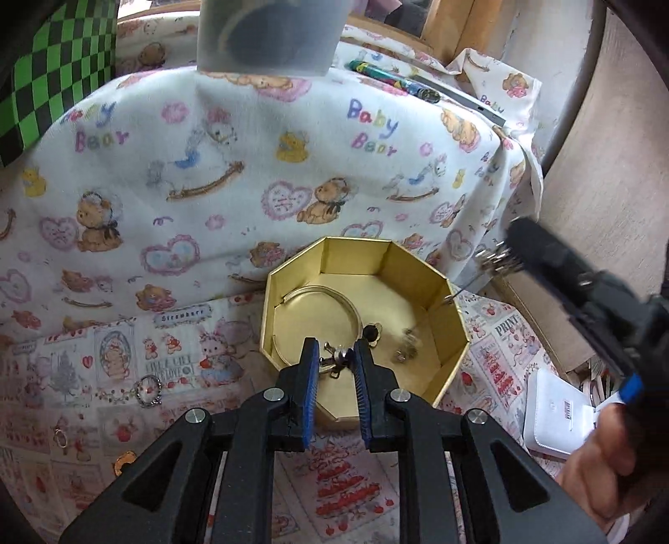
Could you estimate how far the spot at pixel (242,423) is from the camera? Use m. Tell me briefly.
Relative to the camera, the spot at pixel (242,423) sits at a depth of 0.064m.
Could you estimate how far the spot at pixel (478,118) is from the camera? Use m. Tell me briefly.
The spot at pixel (478,118) lies at roughly 0.140m from the camera.
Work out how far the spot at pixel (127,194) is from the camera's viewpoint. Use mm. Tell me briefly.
The estimated depth of the spot at pixel (127,194) from the camera is 84mm.
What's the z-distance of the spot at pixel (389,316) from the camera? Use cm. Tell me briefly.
The distance from the camera to the spot at pixel (389,316) is 18.3cm.
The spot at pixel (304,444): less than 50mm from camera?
no
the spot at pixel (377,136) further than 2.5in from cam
yes
